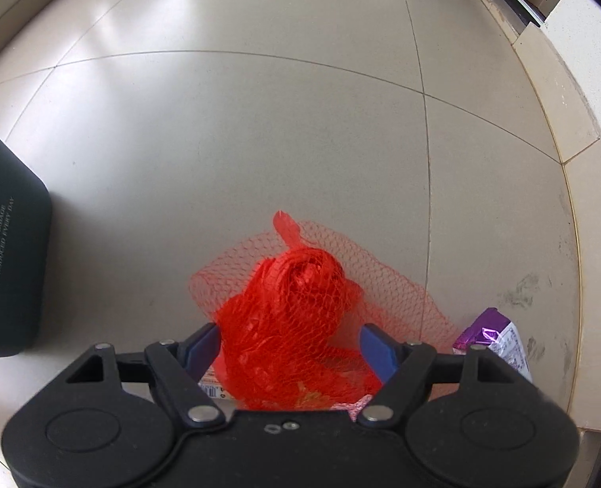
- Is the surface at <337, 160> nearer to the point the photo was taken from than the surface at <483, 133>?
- yes
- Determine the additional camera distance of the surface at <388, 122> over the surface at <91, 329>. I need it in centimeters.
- ~9.3 cm
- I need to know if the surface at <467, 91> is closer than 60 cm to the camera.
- yes
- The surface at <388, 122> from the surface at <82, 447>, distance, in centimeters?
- ~33.4 cm
